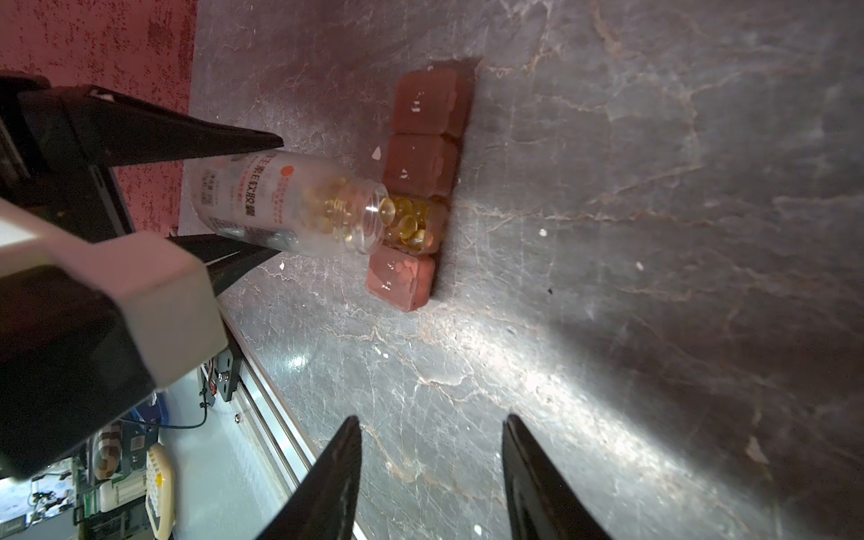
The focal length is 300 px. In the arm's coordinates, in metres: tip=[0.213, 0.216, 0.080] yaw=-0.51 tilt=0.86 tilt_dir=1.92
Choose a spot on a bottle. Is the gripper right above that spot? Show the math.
Bottle: at (280, 199)
Spot straight below the gripper: (518, 380)
Offset right in the image: about -0.079 m
Offset up in the image: about 0.080 m
Image right, in the arm's axes = (cos(yaw), sin(yaw)) = (cos(-0.51), sin(-0.51)) = (0.873, -0.488)
Image up, in the arm's axes = (-sin(yaw), cos(yaw)) = (0.488, 0.873)
Move = offset right * image right + offset up * image up = -0.079 * (0.873, -0.488) + 0.080 * (0.488, 0.873) = (-0.030, 0.108) m
Goal = tip + move = (0.213, 0.216) + (-0.030, 0.108) = (0.183, 0.324) m
Distance to move = sqrt((-0.030)^2 + 0.108^2) = 0.112 m
Lined up (within 0.02 m)? 0.112 >= 0.02, so no
